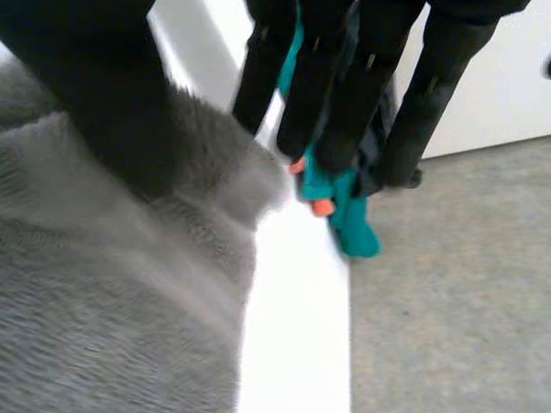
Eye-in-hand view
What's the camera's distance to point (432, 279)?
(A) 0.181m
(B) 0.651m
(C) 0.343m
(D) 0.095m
(B)
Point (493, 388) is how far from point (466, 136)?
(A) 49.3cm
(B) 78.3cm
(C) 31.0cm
(A)
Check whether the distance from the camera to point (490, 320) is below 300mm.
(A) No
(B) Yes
(A)
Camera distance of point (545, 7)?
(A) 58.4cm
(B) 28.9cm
(A)
